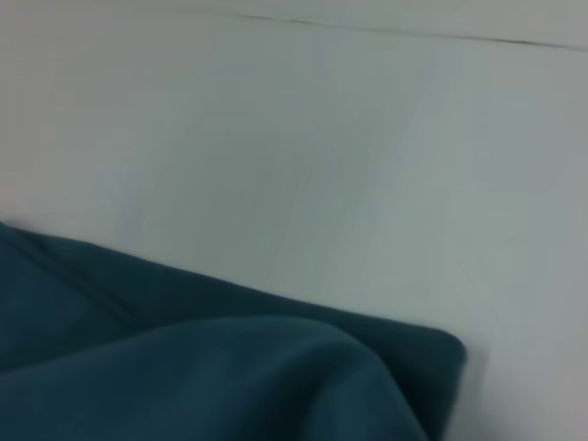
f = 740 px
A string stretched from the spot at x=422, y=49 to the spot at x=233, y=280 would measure 0.151 m.
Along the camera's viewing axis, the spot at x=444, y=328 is 0.270 m out.
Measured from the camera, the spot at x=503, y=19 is 0.366 m away.
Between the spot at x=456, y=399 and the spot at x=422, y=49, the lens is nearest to the spot at x=456, y=399.
